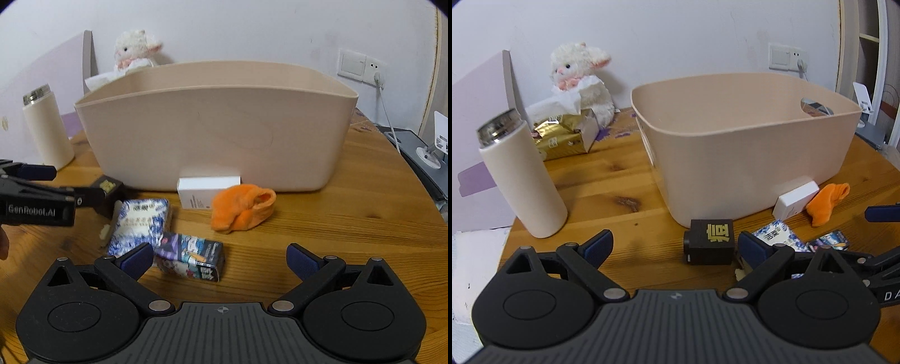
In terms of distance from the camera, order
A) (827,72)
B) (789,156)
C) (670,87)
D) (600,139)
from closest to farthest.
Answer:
1. (789,156)
2. (670,87)
3. (600,139)
4. (827,72)

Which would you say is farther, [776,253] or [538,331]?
[776,253]

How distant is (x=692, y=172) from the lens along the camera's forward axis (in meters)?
0.151

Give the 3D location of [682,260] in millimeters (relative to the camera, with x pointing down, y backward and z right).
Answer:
(73, -185, 6)

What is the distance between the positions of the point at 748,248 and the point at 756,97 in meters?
0.302

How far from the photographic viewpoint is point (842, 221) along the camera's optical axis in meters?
0.190

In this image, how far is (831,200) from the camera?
7.06 inches

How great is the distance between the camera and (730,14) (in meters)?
0.424

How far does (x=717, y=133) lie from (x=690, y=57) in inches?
18.76

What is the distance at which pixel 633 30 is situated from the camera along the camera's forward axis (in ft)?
1.372

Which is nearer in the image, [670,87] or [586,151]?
[670,87]

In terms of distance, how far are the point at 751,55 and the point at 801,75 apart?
0.736 ft

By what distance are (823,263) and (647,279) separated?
0.144 m

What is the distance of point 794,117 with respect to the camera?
32.2 centimetres

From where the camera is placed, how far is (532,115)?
1.082 ft

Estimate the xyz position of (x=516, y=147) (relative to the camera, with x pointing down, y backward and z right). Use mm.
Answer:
(-32, -150, -147)

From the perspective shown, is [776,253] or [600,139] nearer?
[776,253]

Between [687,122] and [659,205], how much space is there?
15.1 centimetres

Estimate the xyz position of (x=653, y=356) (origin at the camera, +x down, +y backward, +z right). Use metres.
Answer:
(0.040, -0.035, -0.005)

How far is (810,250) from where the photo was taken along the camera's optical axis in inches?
5.94

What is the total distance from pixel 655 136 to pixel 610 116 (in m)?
0.352

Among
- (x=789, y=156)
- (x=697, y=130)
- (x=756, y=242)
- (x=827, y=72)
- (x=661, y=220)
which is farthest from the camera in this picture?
(x=827, y=72)

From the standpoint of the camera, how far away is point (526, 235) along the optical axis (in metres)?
0.215
